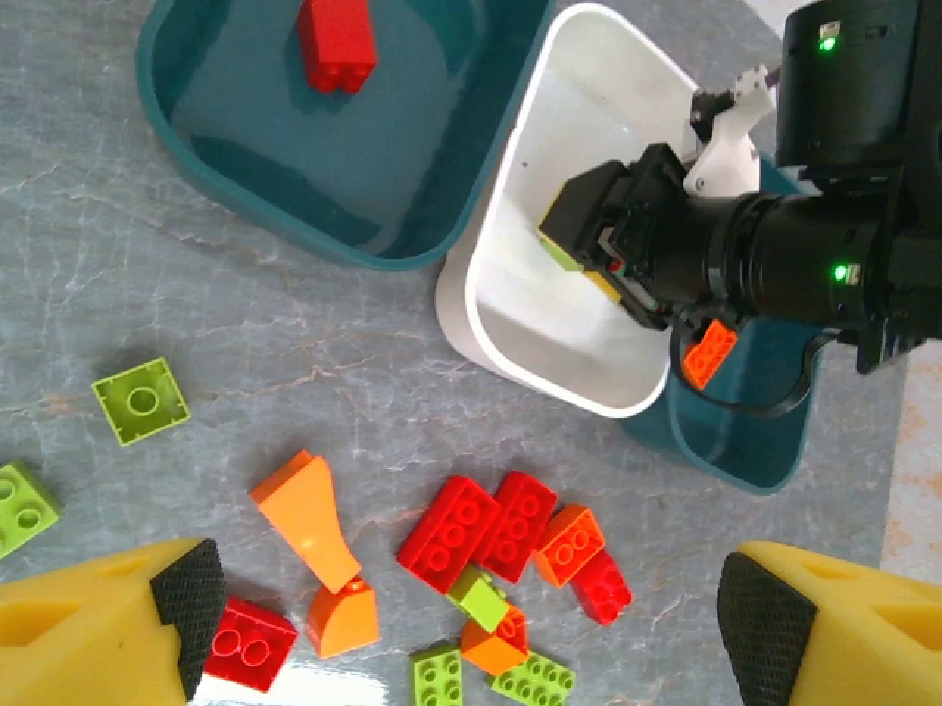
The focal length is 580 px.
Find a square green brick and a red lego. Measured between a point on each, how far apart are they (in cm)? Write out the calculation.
Square green brick: at (142, 403), depth ≈ 26.8 cm
Red lego: at (436, 552), depth ≈ 34.4 cm
Offset in the image plane ≈ 16.4 cm
Depth offset = 34.4 - 26.8 = 7.6 cm
Distance = √(offset in the image plane² + depth offset²) = √(16.4² + 7.6²) = 18.1 cm
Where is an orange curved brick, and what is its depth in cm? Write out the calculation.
Position in the image: (296, 499)
Opposite edges: (279, 469), (360, 567)
Span in pixels = √((360 - 279)² + (567 - 469)²) = 127 px
True span ≈ 6.7 cm
Depth = focal length × true span / span in pixels = 580 × 6.7 / 127 = 30.6 cm
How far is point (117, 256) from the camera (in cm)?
28.2
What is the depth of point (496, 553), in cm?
36.2
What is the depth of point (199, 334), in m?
0.300
